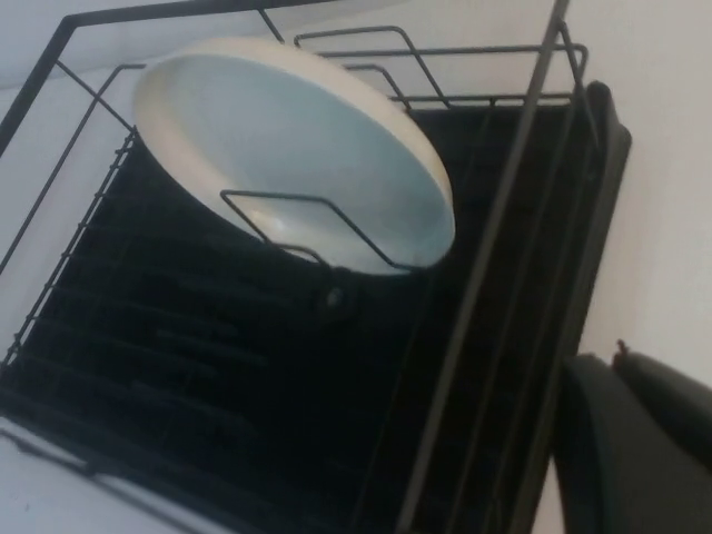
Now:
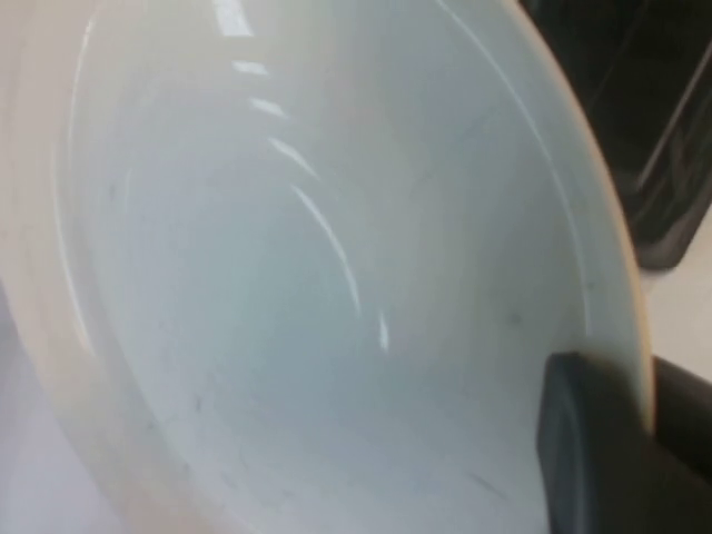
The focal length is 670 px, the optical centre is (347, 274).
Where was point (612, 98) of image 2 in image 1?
[397, 428]
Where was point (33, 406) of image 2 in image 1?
out of view
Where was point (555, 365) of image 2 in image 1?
on the gripper
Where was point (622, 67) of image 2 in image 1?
[404, 391]
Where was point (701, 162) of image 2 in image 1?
[485, 511]
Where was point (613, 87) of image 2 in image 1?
[398, 415]
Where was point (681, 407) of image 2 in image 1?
on the gripper
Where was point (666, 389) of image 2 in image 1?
on the gripper
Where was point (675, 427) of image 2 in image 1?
on the gripper
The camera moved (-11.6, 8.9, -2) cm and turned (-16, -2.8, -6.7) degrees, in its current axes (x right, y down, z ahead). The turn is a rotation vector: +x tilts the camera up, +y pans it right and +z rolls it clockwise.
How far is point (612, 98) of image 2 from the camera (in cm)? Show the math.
Same point in image 1: (397, 428)
Lens distortion: small
Corrected for the turn = (397, 428) rotated by (16, 2.8, 6.7) degrees = (421, 245)
Shift in x = 421 - 612 = -191 px
Pixels from centre = 421 - 347 = 74 px
Depth = (focal length * move right - pixels from centre * move ahead) / shift = (670 * (-11.6) - 74 * (-2)) / (-191) = (-7772 - (-148)) / (-191) = -7624 / (-191) = 39.9 cm
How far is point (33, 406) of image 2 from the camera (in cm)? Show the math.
Same point in image 1: out of view, so can't triangulate
Depth by eye ~ 57.8 cm
